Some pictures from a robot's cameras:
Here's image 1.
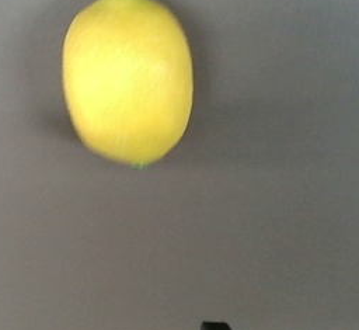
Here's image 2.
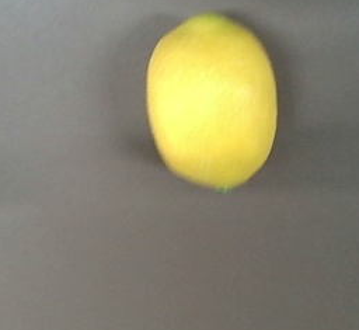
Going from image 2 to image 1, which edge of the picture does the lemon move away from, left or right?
right

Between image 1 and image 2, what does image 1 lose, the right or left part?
left

